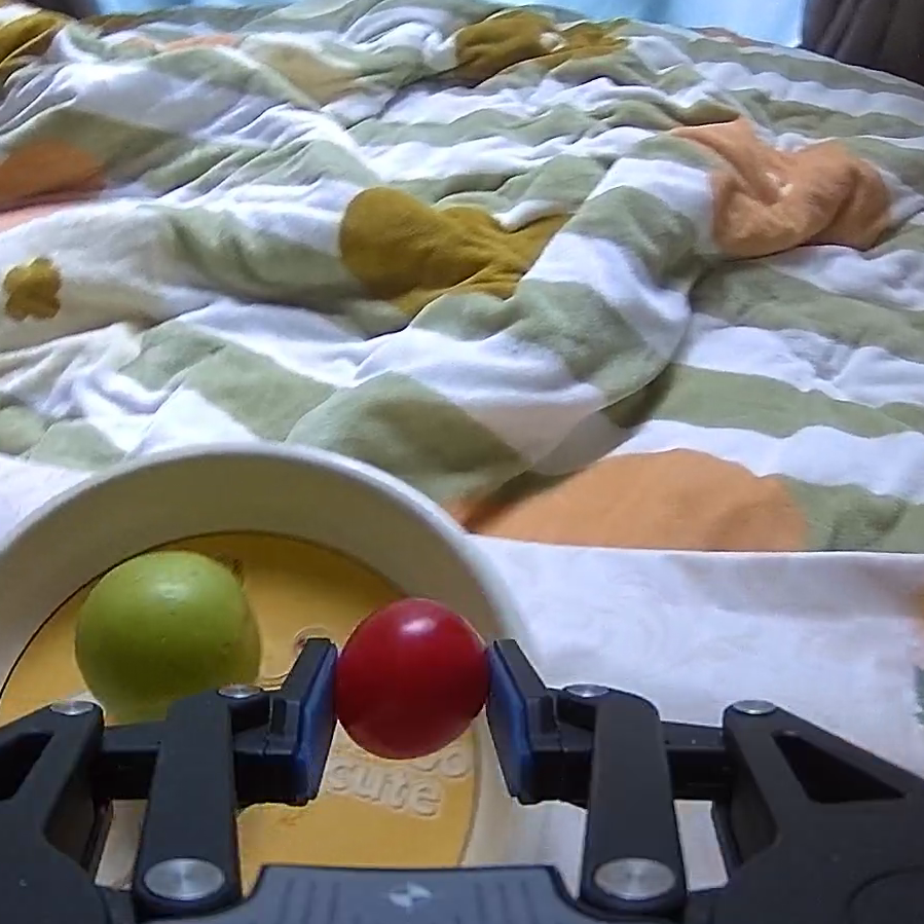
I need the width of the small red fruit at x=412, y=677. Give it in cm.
2.6 cm.
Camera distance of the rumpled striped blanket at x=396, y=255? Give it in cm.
57.5 cm.
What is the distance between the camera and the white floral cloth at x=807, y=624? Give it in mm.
225 mm.
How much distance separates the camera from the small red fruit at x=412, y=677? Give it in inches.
4.9 in.
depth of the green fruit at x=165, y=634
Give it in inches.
7.5 in.
